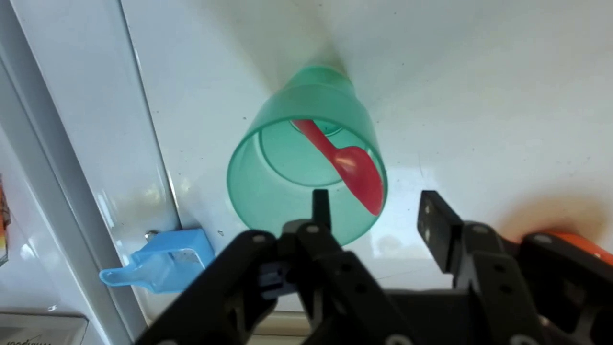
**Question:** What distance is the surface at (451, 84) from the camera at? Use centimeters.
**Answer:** Approx. 29.8 centimeters.

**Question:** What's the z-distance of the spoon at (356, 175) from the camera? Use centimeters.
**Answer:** Approx. 19.6 centimeters.

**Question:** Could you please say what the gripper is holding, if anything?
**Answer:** Nothing; its jaws look open.

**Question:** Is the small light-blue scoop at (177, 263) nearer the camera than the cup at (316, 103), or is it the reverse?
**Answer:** The cup.

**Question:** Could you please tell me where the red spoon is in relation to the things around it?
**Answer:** The red spoon is inside the green cup.

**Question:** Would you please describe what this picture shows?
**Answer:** A black gripper reaches over a white surface with a translucent green cup containing a red spoon, a light-blue scoop to the left, and part of an orange object at the right edge.

